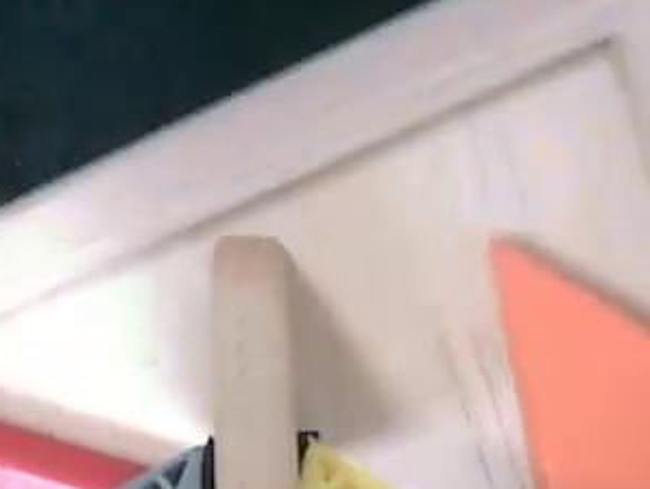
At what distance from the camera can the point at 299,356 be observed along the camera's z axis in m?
0.13

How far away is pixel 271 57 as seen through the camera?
11.7 cm

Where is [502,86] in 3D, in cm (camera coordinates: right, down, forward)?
(2.0, -1.8, 11.5)

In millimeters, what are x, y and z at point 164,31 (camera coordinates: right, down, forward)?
(-18, -24, 116)

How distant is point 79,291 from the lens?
0.399ft

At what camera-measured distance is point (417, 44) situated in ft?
0.36

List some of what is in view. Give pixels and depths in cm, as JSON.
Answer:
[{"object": "orange parallelogram", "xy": [629, 474], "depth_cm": 12.7}, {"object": "square wooden tray", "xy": [260, 145], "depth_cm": 11.2}]

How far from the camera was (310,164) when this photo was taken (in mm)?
115

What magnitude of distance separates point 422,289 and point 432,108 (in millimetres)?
23

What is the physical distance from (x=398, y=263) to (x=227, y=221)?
0.071 feet

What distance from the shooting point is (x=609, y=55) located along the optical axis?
0.12m

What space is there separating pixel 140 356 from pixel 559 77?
0.06m

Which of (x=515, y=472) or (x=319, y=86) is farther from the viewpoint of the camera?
(x=515, y=472)

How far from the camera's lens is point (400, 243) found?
0.402 ft

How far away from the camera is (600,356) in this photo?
0.404 ft
